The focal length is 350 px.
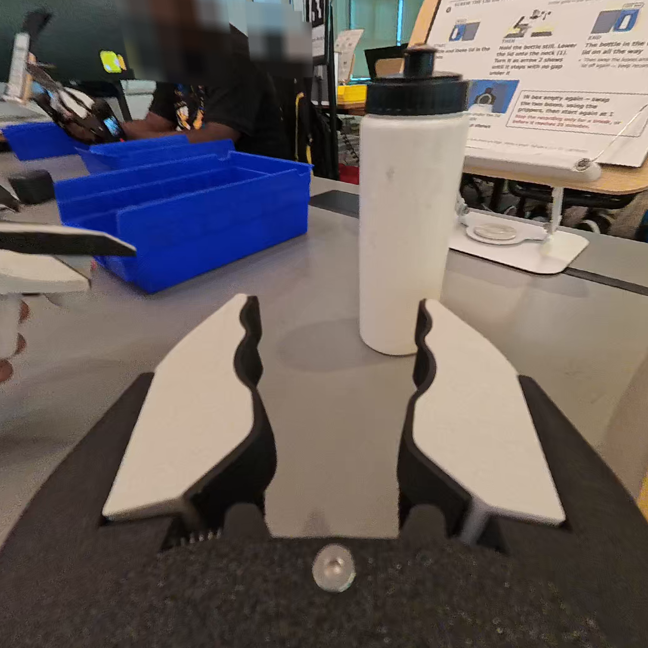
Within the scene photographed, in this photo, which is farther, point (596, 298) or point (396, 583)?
point (596, 298)

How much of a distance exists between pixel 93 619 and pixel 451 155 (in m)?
0.254

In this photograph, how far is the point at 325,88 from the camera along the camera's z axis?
2274 mm

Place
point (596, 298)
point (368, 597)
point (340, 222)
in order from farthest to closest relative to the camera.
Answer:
point (340, 222) → point (596, 298) → point (368, 597)

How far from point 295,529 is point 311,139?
1.555m

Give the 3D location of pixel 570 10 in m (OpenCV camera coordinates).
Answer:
(0.259, -0.330, 0.355)

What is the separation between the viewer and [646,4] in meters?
0.319

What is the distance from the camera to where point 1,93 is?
2923mm

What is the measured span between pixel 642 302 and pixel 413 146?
0.338m

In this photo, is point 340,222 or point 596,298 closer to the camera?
point 596,298

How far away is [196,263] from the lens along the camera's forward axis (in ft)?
1.473

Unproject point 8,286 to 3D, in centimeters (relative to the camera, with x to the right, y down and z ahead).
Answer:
(-15.6, -1.9, 17.9)

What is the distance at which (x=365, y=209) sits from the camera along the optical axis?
257mm

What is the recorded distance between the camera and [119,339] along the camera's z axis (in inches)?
13.87

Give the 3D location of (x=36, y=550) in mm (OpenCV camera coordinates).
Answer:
(-44, 35, 56)

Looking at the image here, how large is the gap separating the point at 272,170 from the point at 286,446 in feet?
1.586

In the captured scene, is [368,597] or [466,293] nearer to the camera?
[368,597]

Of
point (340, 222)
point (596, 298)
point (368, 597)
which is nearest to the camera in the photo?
point (368, 597)

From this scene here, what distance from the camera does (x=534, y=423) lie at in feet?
0.244

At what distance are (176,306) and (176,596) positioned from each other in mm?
388

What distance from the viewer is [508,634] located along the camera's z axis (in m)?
0.042

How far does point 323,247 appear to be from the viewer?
0.524m

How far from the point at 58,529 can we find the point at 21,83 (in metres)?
2.502
